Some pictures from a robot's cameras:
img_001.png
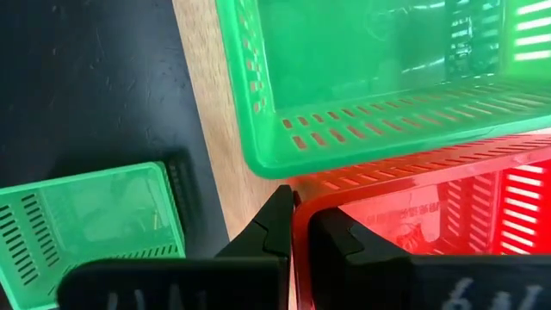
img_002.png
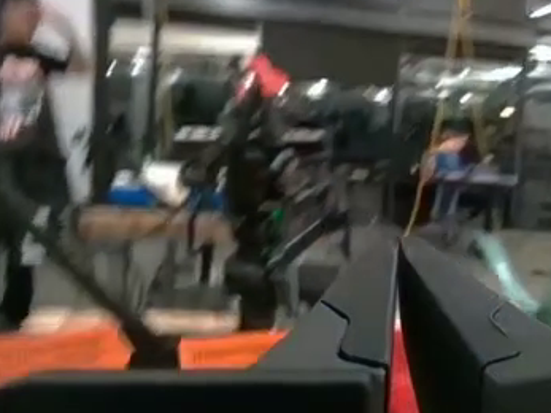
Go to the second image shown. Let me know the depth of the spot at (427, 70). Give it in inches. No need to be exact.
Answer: About 139 inches.
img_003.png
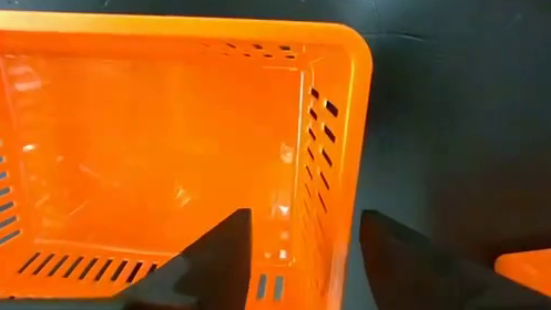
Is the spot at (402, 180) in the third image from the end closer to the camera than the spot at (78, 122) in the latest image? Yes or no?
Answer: Yes.
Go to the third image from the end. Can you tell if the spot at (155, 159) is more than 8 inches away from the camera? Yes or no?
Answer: Yes.
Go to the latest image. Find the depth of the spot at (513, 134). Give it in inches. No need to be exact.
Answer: About 6 inches.
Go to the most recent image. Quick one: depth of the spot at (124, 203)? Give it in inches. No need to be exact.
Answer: About 6 inches.
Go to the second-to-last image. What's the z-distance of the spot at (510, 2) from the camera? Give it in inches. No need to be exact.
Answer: About 139 inches.
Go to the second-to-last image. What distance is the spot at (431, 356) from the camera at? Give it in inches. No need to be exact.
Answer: About 3 inches.
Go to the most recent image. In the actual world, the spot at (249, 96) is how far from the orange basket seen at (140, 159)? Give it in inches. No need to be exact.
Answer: About 2 inches.
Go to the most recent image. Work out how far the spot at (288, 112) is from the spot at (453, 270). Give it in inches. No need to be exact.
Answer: About 4 inches.
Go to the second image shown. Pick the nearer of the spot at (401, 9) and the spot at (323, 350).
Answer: The spot at (323, 350).
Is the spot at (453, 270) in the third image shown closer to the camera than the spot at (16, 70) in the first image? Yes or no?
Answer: Yes.
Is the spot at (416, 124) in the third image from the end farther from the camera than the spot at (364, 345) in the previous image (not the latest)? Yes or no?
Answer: Yes.
